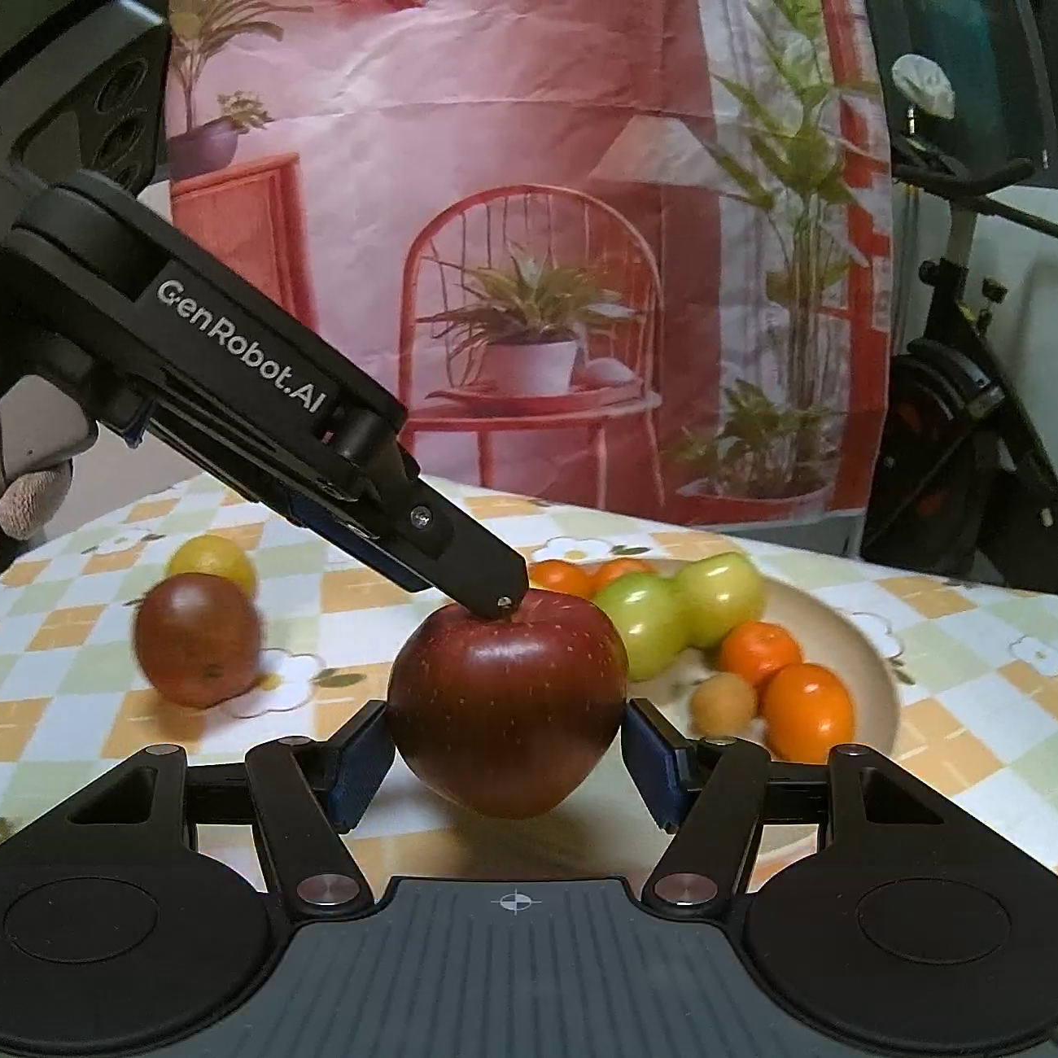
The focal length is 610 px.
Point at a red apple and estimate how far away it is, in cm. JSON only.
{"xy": [502, 714], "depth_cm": 11.8}
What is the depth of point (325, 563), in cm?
40.2
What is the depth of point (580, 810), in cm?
20.3
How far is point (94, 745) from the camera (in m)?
0.240
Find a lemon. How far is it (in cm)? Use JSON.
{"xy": [208, 553], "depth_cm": 31.1}
